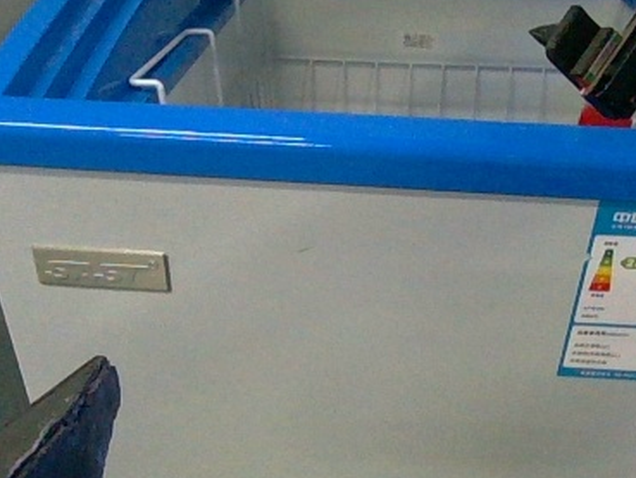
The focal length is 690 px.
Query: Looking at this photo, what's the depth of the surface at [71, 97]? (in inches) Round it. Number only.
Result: 15
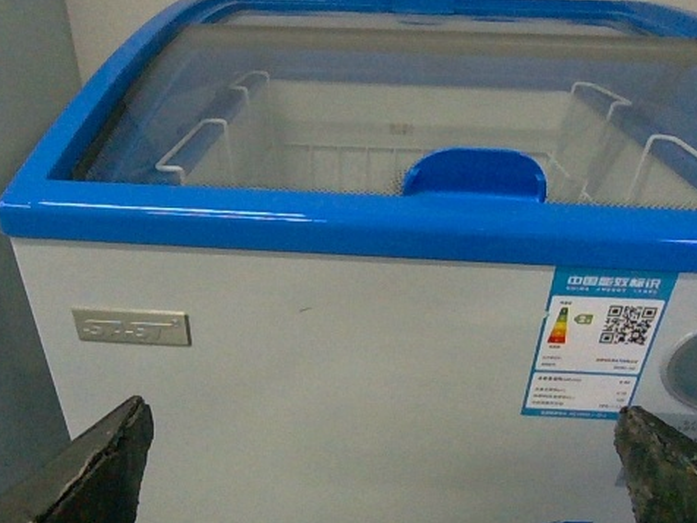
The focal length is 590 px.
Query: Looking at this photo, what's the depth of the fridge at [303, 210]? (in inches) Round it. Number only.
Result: 12
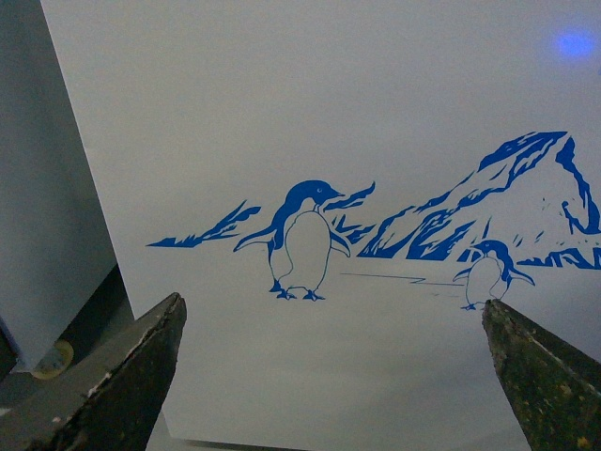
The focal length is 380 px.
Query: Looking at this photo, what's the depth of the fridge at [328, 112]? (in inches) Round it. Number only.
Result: 11
